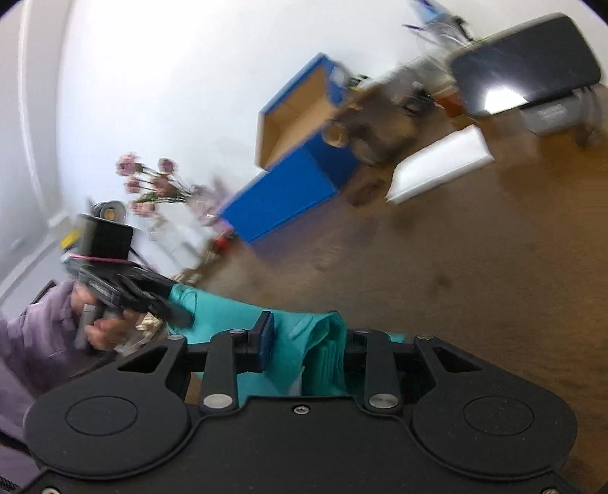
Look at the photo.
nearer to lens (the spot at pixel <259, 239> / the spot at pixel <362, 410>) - the spot at pixel <362, 410>
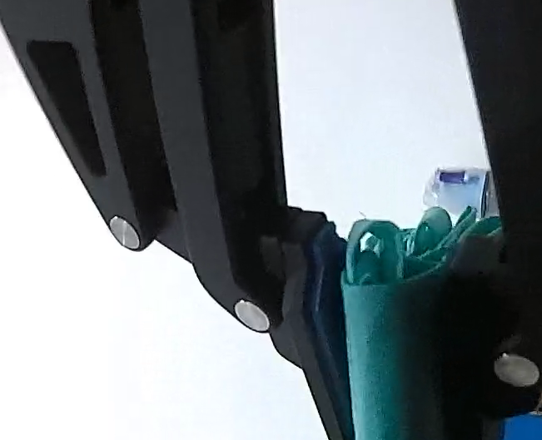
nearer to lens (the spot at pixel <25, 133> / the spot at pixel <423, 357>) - the spot at pixel <423, 357>
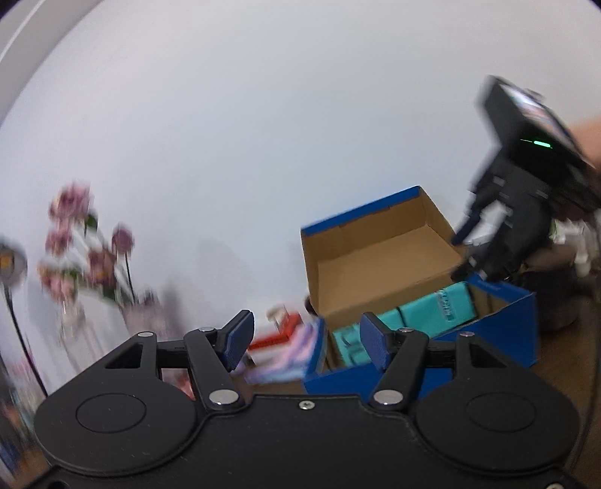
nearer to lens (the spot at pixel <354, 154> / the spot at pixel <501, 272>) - the spot at pixel <501, 272>
